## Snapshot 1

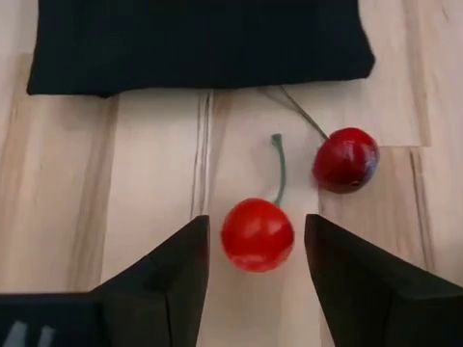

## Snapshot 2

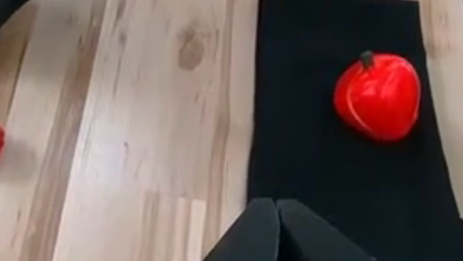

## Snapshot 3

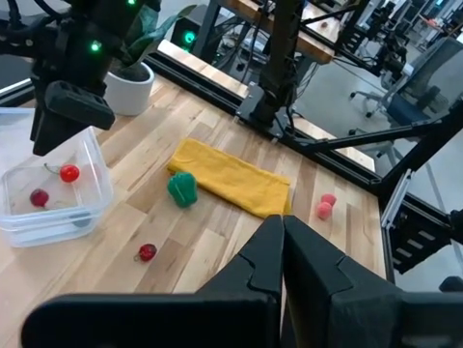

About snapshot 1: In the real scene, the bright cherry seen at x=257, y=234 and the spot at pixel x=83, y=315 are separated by 2.8 inches, point to point.
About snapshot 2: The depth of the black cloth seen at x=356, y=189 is 14.8 inches.
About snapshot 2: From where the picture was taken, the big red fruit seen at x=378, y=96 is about 14.6 inches away.
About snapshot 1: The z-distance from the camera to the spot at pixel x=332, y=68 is 4.6 inches.
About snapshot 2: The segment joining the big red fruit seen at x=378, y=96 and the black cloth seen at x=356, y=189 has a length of 2.6 inches.
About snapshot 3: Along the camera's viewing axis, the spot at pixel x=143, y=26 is 21.2 inches out.
